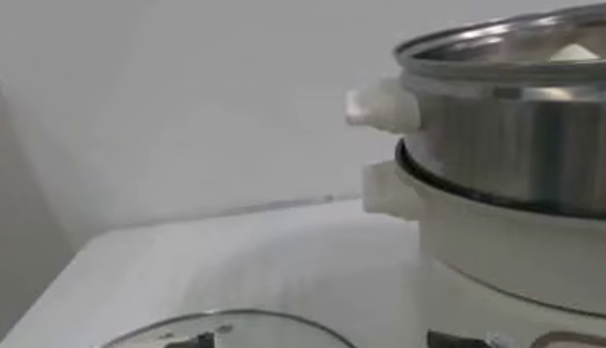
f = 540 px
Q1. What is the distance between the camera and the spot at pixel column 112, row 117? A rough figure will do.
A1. 0.71m.

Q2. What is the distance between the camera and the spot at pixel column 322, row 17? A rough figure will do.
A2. 0.67m.

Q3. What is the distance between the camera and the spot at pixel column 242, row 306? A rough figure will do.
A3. 0.50m.

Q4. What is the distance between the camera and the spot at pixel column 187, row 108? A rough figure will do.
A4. 0.70m.

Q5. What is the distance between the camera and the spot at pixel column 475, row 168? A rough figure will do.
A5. 0.29m.

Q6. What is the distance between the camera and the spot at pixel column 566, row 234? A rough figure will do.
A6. 0.26m.

